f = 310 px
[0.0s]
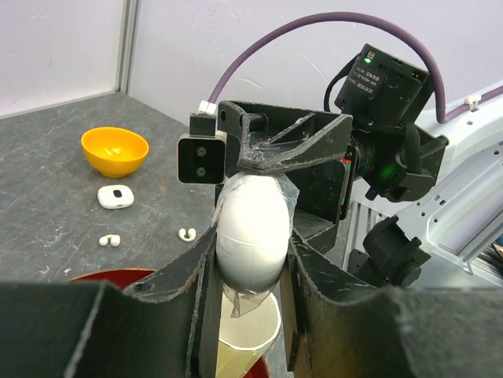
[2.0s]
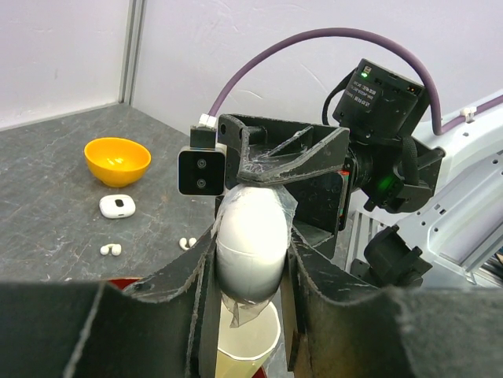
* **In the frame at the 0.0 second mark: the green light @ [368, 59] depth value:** 9.2 inches
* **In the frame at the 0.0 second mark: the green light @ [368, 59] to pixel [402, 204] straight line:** 24.3 inches
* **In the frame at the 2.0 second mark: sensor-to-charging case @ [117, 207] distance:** 19.5 inches
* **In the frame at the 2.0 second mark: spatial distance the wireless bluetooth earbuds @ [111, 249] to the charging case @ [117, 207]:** 3.0 inches
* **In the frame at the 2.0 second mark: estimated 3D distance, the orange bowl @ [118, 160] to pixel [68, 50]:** 12.0 inches
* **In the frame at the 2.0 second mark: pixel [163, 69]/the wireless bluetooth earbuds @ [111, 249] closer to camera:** the wireless bluetooth earbuds @ [111, 249]
